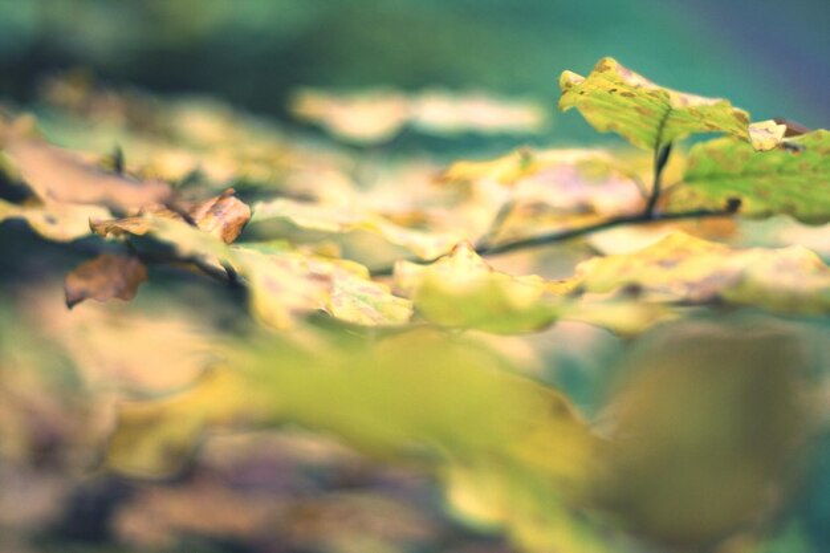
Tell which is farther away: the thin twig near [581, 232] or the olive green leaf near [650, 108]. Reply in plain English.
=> From the camera's viewpoint, the farther of the thin twig near [581, 232] and the olive green leaf near [650, 108] is the thin twig.
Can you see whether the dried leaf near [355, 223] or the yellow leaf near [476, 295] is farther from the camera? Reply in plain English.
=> Ranking the dried leaf near [355, 223] and the yellow leaf near [476, 295] by depth, the farther comes out as the dried leaf.
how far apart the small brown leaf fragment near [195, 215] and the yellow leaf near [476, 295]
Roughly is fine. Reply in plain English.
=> A straight line from the small brown leaf fragment near [195, 215] to the yellow leaf near [476, 295] would be 0.09 m long.
